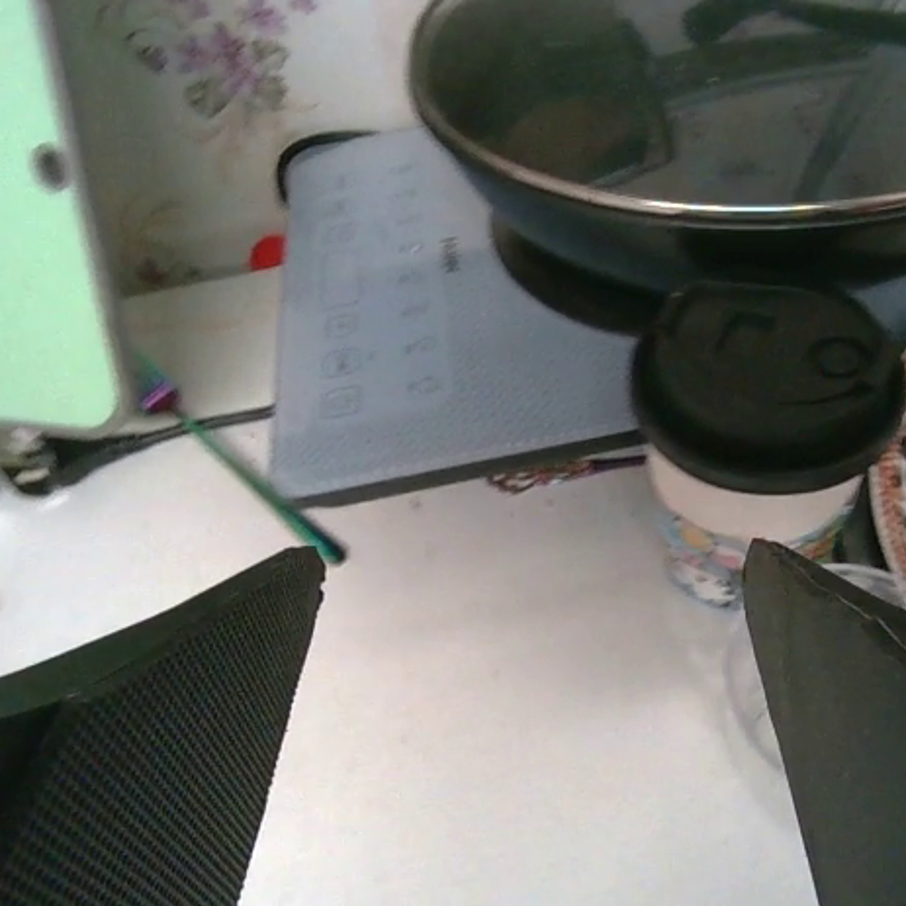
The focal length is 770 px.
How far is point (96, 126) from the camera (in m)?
0.471
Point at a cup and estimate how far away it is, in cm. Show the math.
Pixel: (768, 386)
Edge pixels: (648, 445), (887, 445)
Apparent span = 887 - 648 = 239 px
True span ~ 7.1 cm
Depth = focal length * true span / apparent span = 770 * 7.1 / 239 = 22.9 cm
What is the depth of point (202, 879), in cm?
10.0
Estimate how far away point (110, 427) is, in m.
0.358
